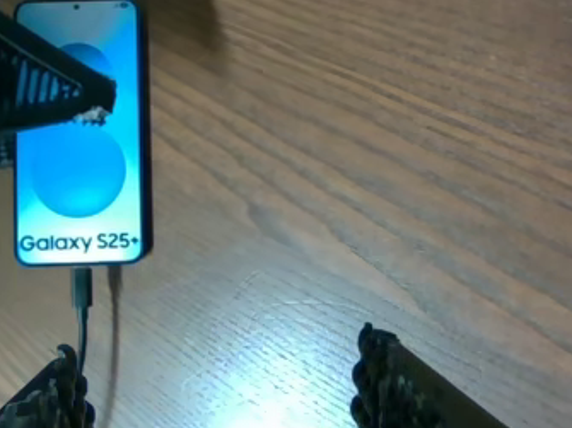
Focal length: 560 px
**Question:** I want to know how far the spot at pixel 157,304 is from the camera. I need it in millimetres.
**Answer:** 313

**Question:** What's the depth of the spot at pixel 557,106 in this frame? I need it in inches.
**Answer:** 9.7

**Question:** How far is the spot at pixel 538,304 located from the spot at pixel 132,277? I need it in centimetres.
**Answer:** 20.7

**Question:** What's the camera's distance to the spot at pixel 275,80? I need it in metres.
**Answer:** 0.289

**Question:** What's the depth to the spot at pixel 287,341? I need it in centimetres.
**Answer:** 28.6

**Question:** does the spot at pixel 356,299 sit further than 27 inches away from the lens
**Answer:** No

